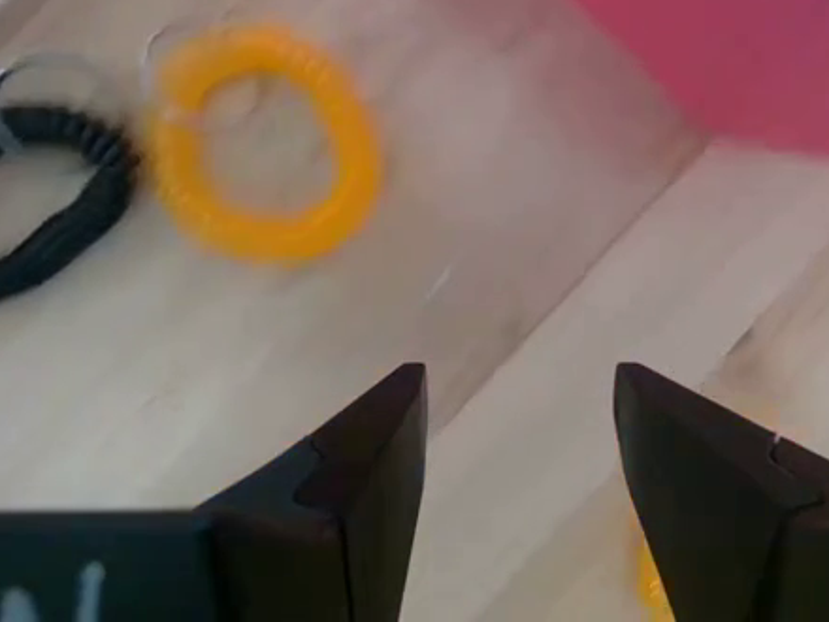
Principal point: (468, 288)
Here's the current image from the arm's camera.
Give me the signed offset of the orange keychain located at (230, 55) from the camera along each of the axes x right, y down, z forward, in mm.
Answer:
(-53, -52, 136)
